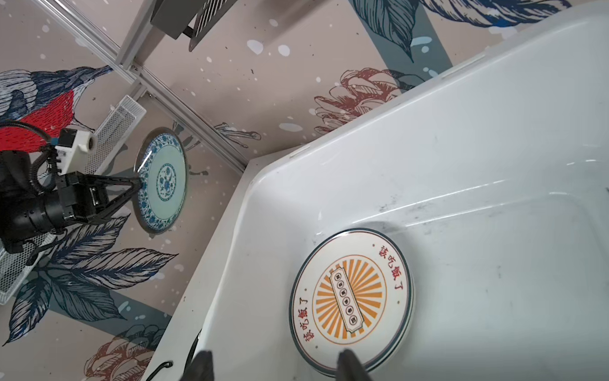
Give the depth of the surface at (217, 111) relative to the camera. Answer in a sentence.
From where the picture was taken, the surface at (217, 111) is about 79.1 cm away.
For this image, is the surface at (109, 369) less than 100 cm away from the camera? (Y/N)
Y
Depth to the surface at (329, 30), please. Answer in a sentence.
Seen from the camera, the surface at (329, 30) lies at a depth of 50.2 cm.
How far does the camera sit from the surface at (583, 328)? Answer in a sentence.
The camera is separated from the surface at (583, 328) by 26.7 cm.
How far off is the surface at (561, 334) from whoever took this picture? Answer in a sentence.
The picture puts the surface at (561, 334) at a depth of 27.2 cm.
How far away does the surface at (17, 129) sit from the point where this was shot? Tell me briefly.
The surface at (17, 129) is at a depth of 57.9 cm.
